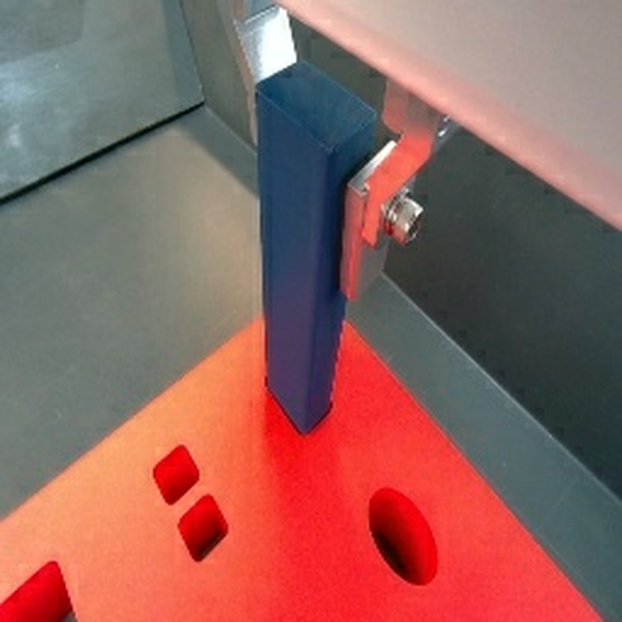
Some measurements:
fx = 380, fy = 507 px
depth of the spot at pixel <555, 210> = 232 mm
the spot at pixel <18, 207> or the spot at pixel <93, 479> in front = the spot at pixel <93, 479>
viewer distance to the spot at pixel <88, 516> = 174 mm
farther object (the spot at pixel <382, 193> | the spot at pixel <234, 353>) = the spot at pixel <234, 353>
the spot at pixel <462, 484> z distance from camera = 193 mm
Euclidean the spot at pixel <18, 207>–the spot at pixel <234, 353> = 261 mm
